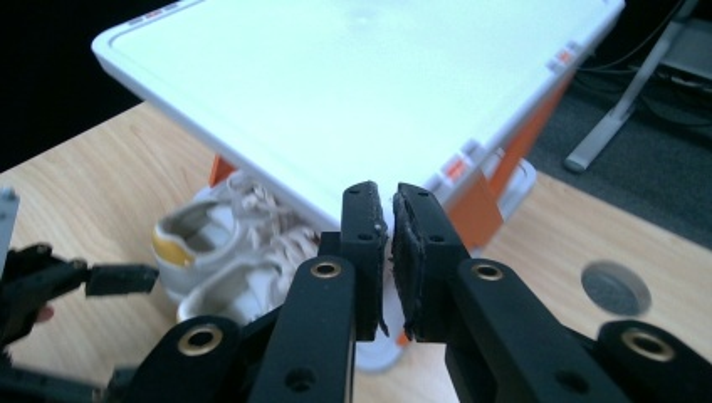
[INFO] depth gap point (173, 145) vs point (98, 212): 2.2 in
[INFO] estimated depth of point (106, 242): 13.2 in
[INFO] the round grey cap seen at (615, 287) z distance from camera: 11.4 in
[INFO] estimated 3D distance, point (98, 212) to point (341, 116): 12.3 in
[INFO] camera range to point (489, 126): 6.5 in
